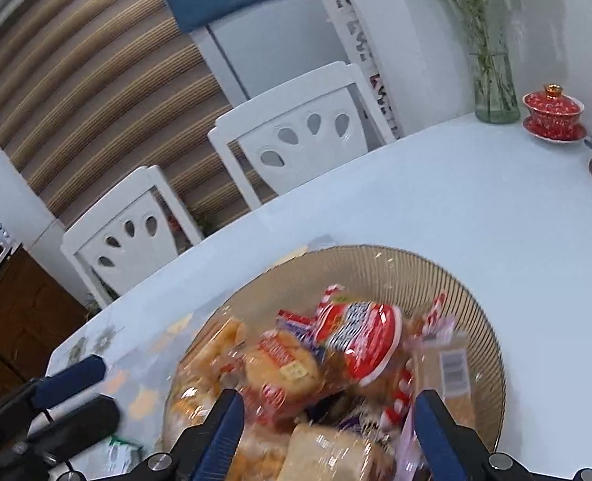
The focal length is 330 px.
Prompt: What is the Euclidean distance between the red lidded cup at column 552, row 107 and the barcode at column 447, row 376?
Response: 482 mm

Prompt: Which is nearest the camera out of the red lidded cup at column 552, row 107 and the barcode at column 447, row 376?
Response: the barcode

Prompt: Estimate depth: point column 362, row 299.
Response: 285 mm

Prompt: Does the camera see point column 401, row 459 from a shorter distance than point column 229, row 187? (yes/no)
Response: yes

